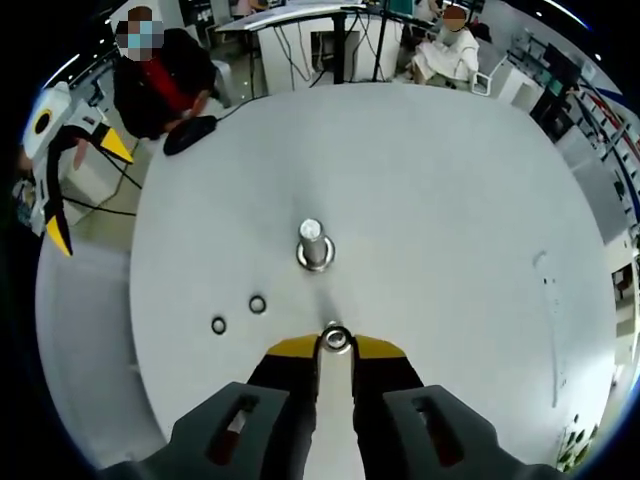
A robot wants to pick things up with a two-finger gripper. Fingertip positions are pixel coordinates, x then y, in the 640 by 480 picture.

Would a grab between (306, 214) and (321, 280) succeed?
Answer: Yes

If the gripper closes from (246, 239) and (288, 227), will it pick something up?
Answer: No

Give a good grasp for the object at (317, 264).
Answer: [[290, 250], [337, 242]]

